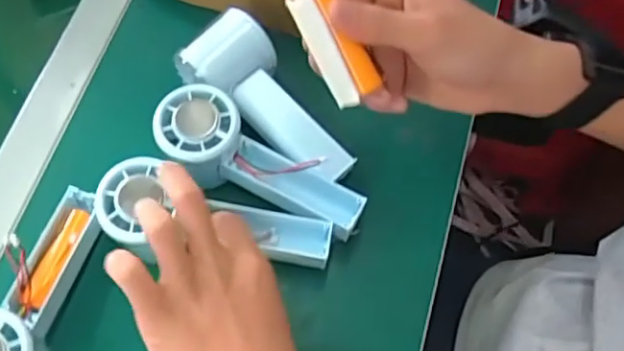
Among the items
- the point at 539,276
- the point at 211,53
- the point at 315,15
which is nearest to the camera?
the point at 315,15

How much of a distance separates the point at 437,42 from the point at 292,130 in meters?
0.132

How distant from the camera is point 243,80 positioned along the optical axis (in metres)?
0.430

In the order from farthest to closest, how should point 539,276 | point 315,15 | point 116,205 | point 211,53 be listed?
point 539,276
point 211,53
point 116,205
point 315,15

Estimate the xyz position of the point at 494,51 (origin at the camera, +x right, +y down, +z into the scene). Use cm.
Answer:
(9.9, -6.8, 34.2)

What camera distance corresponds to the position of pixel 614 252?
39.2 cm

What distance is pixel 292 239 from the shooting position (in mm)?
408

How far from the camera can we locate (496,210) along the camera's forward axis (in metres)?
1.255

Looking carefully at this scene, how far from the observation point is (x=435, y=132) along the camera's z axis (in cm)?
43.6

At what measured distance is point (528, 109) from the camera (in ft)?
1.237

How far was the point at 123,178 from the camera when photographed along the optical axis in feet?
1.225

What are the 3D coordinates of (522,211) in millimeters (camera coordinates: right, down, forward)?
(422, 74, 1257)

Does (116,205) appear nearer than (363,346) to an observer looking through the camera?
Yes

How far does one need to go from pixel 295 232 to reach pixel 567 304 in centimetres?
20.3

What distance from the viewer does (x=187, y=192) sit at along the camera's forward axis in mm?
320

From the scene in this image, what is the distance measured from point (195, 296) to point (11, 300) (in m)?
0.142

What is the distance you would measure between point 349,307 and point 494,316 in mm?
111

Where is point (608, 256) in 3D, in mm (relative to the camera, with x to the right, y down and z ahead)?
(185, 52, 396)

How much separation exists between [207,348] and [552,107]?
0.806 ft

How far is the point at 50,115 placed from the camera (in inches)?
17.71

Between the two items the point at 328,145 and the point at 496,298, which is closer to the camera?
the point at 328,145

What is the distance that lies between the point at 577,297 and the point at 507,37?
0.210 m

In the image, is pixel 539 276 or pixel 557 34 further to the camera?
pixel 539 276
